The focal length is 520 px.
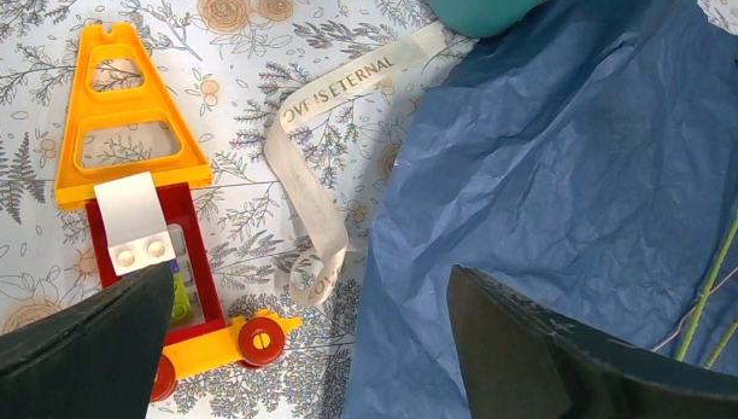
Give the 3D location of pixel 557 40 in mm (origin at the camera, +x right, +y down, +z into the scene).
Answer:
(137, -123, 394)

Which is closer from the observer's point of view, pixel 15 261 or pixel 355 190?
pixel 15 261

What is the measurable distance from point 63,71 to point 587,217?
1.375ft

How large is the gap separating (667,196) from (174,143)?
42.9cm

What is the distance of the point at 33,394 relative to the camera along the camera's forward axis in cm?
7.2

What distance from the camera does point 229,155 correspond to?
36.6 centimetres

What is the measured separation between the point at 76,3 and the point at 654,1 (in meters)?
0.406

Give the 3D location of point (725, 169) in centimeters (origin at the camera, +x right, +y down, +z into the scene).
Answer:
(33.6, -3.8, 52.4)

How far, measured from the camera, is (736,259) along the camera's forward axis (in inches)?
19.82

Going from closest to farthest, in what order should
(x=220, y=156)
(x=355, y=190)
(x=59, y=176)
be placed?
(x=59, y=176) < (x=220, y=156) < (x=355, y=190)

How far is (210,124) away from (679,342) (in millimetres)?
427

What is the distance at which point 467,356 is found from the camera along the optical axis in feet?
0.436

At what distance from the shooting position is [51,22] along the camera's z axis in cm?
34.1

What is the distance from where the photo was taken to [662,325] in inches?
18.21

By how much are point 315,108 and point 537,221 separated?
19.8 cm

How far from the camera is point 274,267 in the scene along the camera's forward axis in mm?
361

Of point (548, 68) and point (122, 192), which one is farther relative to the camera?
point (548, 68)

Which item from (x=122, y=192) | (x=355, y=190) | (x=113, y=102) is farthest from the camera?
(x=355, y=190)

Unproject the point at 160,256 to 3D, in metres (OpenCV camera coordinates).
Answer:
(-0.110, 0.025, 0.263)

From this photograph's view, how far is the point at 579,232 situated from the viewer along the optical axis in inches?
17.54

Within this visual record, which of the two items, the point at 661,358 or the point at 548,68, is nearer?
the point at 661,358

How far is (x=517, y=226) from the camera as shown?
42.0 centimetres

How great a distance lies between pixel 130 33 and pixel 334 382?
28.1 centimetres
